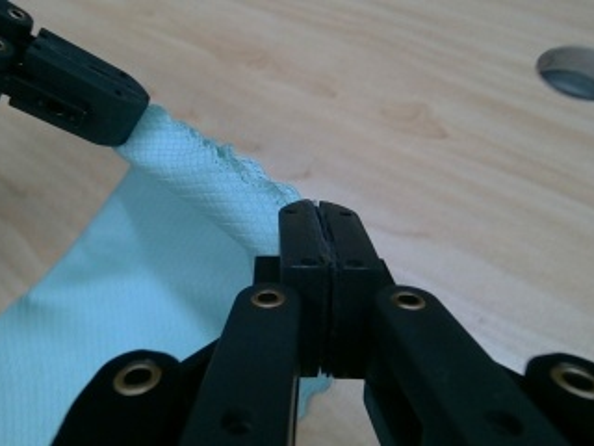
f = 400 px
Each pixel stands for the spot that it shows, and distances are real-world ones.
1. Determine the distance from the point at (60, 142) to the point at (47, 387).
0.141 m
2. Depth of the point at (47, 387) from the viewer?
0.157 m
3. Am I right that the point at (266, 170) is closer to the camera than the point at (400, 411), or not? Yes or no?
no
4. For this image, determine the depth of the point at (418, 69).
0.249 m
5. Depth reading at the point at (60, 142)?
0.231 m
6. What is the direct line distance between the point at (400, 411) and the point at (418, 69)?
0.229 m
